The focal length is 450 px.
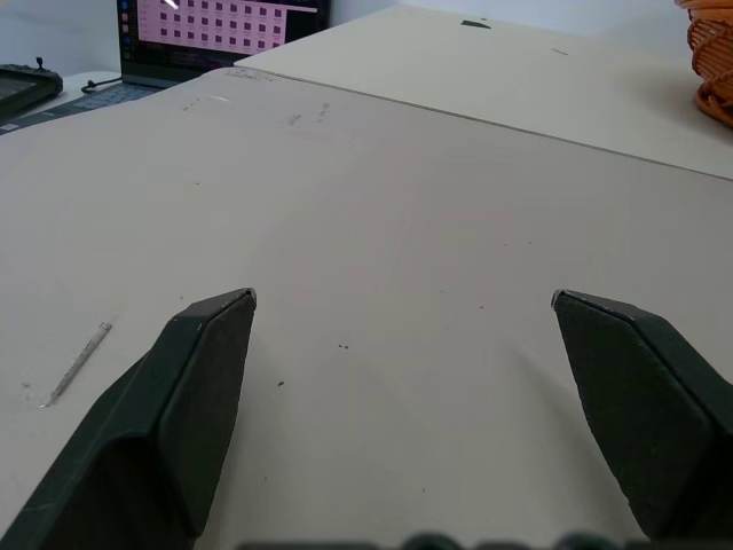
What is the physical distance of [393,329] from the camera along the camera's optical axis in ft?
0.410

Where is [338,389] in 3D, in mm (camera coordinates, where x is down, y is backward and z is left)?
(27, -108, 7)

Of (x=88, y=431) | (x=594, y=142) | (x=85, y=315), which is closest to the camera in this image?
(x=88, y=431)

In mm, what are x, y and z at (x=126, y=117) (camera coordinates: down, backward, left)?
(-78, -218, 117)

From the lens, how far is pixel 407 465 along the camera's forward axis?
0.315 ft

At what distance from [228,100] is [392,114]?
9.4cm

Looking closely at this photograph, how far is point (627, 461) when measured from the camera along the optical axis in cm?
7.6

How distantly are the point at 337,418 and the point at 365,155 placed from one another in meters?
0.145

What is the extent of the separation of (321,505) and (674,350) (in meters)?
0.068

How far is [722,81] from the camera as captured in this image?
0.309 meters

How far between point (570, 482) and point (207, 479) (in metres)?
0.073

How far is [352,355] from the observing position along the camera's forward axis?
0.380 ft

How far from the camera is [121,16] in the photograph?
716 mm

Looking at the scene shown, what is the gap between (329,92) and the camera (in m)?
0.287

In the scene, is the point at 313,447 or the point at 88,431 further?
the point at 313,447

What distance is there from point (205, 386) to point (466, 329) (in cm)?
7.7

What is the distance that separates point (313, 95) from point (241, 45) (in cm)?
51.4

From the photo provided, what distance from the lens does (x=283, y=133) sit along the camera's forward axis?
22.4 cm

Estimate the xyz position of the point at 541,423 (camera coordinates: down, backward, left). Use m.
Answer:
(0.034, -0.104, -0.041)

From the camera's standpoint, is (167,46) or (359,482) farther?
(167,46)

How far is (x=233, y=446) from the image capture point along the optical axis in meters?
0.094

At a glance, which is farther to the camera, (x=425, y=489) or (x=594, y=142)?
(x=594, y=142)

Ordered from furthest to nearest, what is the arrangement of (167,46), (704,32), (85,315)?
1. (167,46)
2. (704,32)
3. (85,315)
